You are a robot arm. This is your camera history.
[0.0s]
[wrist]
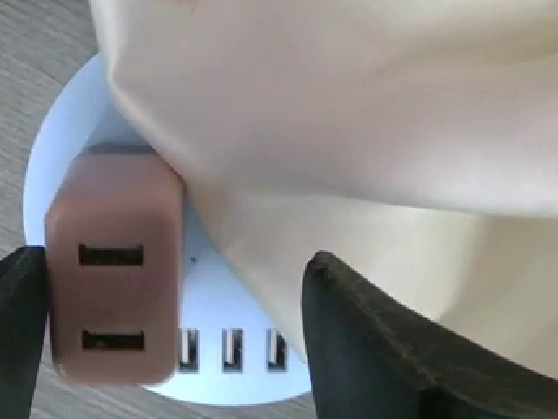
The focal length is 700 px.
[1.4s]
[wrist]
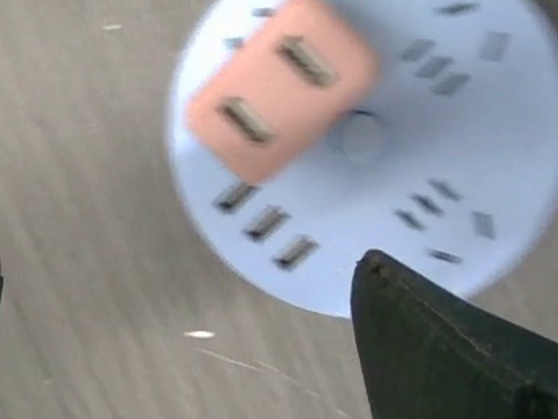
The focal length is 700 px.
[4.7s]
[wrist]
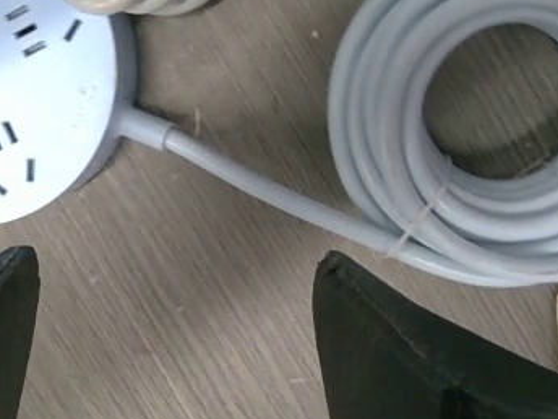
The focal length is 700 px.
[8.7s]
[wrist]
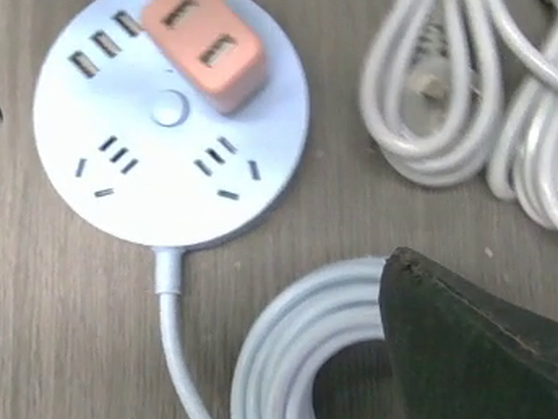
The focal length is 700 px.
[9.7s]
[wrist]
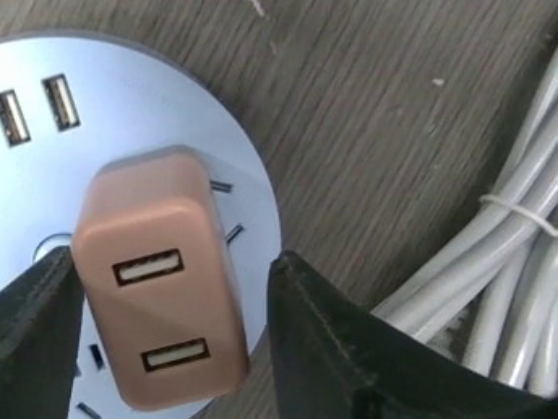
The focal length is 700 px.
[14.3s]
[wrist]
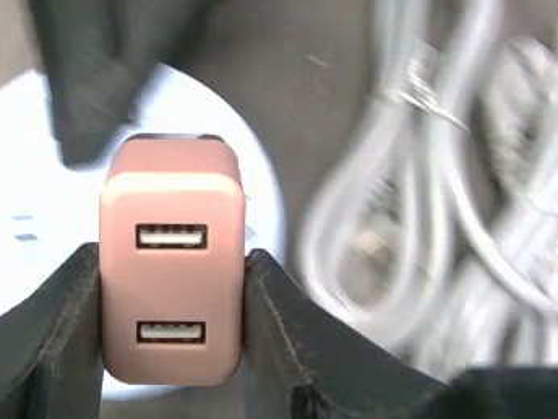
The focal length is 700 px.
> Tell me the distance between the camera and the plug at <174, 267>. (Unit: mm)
121
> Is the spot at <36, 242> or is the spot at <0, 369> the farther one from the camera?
spot at <36, 242>
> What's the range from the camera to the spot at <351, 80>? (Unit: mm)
295
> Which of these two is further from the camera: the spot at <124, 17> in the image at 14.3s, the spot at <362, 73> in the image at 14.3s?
spot at <362, 73> in the image at 14.3s
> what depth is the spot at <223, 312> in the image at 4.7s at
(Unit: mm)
263
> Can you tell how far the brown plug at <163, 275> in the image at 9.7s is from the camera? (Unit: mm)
124
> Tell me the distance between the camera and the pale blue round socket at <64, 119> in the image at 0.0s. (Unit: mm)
165
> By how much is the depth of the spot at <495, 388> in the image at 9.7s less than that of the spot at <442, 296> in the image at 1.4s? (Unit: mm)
35
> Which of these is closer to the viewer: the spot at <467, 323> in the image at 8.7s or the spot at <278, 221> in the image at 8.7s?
spot at <467, 323> in the image at 8.7s
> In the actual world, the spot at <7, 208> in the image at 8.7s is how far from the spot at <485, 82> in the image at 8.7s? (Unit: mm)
200
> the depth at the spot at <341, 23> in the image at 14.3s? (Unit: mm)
298
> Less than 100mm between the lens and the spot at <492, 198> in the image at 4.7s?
no
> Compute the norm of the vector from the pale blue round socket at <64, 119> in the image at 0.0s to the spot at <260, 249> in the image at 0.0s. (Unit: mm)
57
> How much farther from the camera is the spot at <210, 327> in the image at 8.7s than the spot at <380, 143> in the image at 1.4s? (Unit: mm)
94
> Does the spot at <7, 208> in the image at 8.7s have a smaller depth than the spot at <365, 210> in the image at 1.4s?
no
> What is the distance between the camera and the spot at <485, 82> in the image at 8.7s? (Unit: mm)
269
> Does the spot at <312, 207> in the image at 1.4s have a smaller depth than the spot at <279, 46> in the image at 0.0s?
no
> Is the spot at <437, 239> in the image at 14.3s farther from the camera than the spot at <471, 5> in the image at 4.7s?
yes
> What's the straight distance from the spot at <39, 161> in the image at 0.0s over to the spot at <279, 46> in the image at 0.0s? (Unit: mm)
65
